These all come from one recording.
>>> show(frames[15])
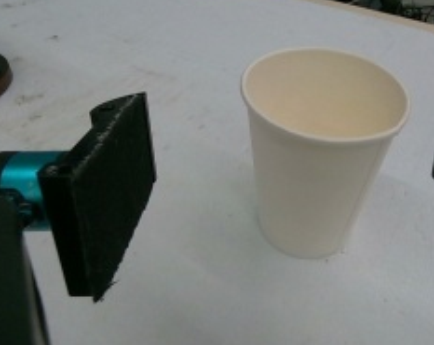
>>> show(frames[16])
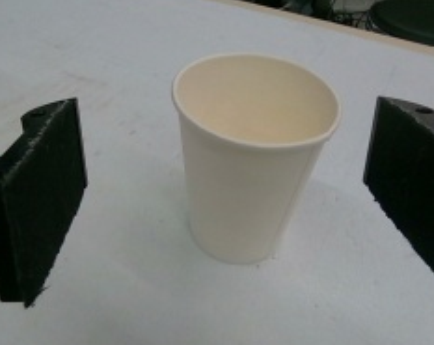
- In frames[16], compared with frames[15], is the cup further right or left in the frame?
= left
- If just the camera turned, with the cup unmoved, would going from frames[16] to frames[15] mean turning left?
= yes
